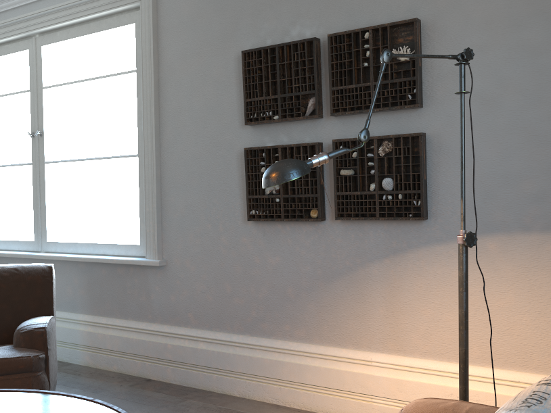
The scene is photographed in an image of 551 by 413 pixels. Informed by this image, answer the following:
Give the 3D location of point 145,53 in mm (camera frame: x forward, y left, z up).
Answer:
(3838, 828, 980)

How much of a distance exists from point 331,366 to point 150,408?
3.37ft

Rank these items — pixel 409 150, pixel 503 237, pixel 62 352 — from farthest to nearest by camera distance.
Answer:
pixel 62 352, pixel 409 150, pixel 503 237

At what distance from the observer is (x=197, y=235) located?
3.66m

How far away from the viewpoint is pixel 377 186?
2975 millimetres

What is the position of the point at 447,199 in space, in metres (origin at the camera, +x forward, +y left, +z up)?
(2.86, -0.81, 0.03)

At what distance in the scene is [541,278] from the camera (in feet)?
8.69

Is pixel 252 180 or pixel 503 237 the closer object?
pixel 503 237

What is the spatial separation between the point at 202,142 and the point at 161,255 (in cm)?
78

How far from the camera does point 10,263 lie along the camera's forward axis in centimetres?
467

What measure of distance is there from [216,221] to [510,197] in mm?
1655

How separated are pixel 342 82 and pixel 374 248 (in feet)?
2.85

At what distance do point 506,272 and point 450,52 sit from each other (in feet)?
3.45

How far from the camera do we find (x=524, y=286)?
268 cm

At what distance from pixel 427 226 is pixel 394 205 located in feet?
0.60

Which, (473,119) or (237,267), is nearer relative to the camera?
(473,119)

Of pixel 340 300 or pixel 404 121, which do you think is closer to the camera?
pixel 404 121

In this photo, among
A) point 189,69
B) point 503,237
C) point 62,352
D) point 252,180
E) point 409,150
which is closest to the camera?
point 503,237

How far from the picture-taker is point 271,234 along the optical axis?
3.38m

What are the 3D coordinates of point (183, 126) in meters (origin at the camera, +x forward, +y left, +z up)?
(3.71, 0.57, 0.49)

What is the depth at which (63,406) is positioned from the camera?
1.89 metres

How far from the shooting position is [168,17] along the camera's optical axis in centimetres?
376

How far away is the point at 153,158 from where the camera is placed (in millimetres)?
3788
